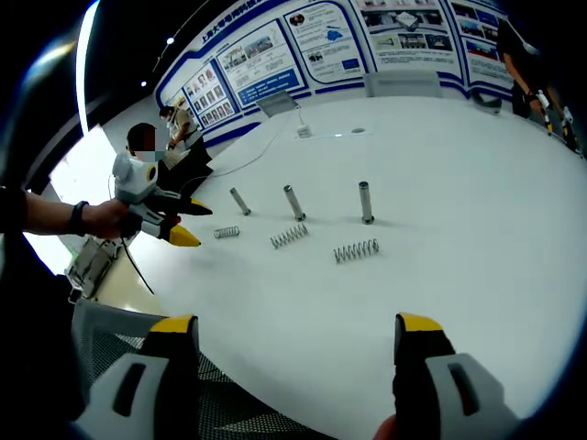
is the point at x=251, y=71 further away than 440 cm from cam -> no
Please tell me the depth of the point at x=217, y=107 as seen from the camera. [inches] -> Looks like 102.7 in.
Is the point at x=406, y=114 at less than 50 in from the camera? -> yes
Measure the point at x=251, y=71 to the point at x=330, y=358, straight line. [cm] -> Just about 287.9 cm.
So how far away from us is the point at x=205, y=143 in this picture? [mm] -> Somewhere near 3466 mm.
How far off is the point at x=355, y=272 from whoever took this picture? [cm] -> It's 20.2 cm away.
